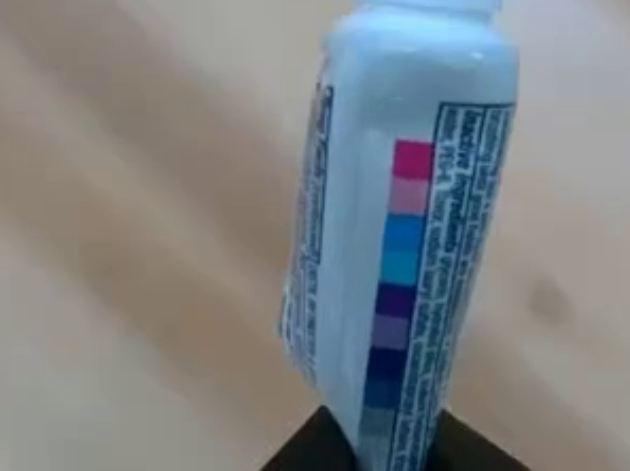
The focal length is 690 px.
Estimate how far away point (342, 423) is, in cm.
8.9
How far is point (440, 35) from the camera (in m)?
0.072
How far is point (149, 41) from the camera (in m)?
0.211
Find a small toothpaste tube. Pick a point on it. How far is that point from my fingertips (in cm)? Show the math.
Where the fingertips would meet: pixel (384, 433), depth ≈ 10.9 cm
Small toothpaste tube: pixel (416, 88), depth ≈ 7.2 cm
Ahead = object depth - fingertip depth = 7.2 - 10.9 = -3.7 cm
Right of the fingertips ≈ 0.0 cm
Down from the fingertips ≈ -4.3 cm
Distance = √(ahead² + right² + down²) = √((-3.7)² + 0.0² + (-4.3)²) = 5.7 cm
